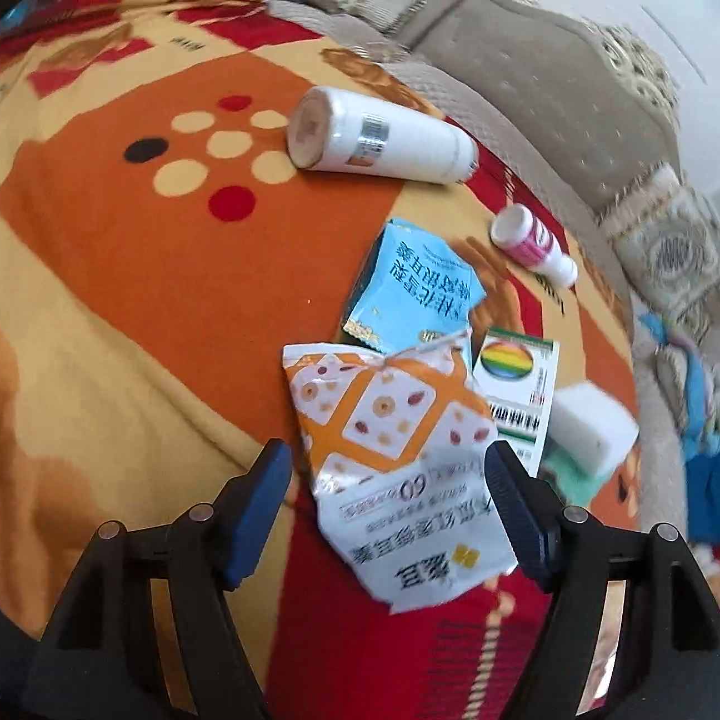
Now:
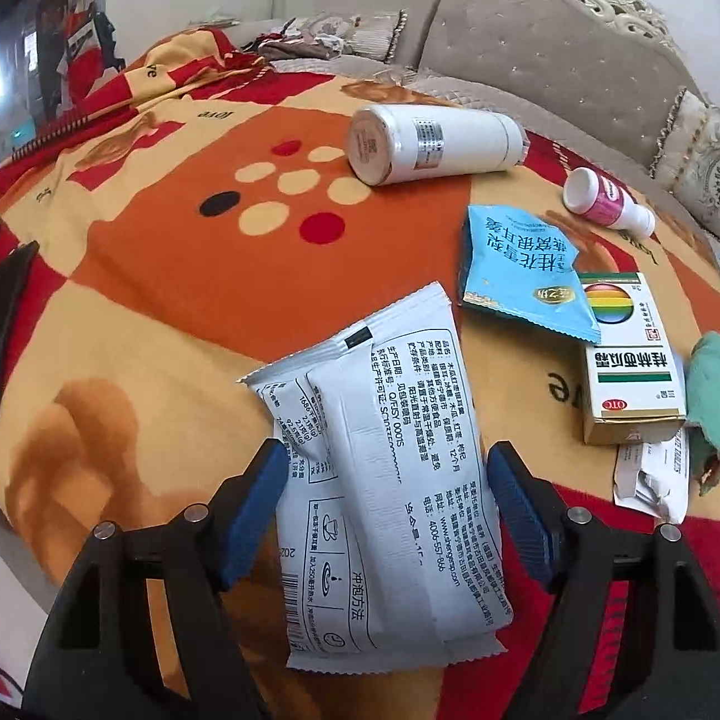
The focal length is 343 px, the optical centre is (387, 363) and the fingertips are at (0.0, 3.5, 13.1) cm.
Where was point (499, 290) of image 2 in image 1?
[384, 323]
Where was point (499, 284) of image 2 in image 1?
[386, 316]
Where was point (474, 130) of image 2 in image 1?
[423, 139]
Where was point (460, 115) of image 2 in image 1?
[414, 120]
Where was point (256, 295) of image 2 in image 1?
[146, 264]
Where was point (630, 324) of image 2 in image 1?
[520, 384]
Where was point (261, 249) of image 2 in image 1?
[165, 212]
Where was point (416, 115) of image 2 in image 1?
[368, 110]
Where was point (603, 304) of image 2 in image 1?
[501, 360]
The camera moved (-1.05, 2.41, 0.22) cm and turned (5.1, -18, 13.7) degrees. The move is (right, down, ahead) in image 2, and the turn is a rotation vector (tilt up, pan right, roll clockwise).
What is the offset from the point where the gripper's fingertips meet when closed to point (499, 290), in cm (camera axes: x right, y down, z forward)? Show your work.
Match in image 1: (384, 323)
Lens distortion: too large to triangulate
Estimated depth ≈ 16.7 cm
Right of the camera ≈ 5.7 cm
Down from the camera ≈ -3.7 cm
Offset = (right, down, depth) - fingertips = (5.7, -3.7, 16.7) - (0.0, 3.5, 13.1) = (5.7, -7.2, 3.6) cm
Between the fingers? no
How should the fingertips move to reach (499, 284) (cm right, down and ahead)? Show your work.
Match in image 1: (386, 316)
Lens distortion: too large to triangulate
Estimated depth ≈ 17.0 cm
Right of the camera ≈ 5.9 cm
Down from the camera ≈ -4.1 cm
Offset = (right, down, depth) - fingertips = (5.9, -4.1, 17.0) - (0.0, 3.5, 13.1) = (5.9, -7.6, 3.9) cm
Between the fingers? no
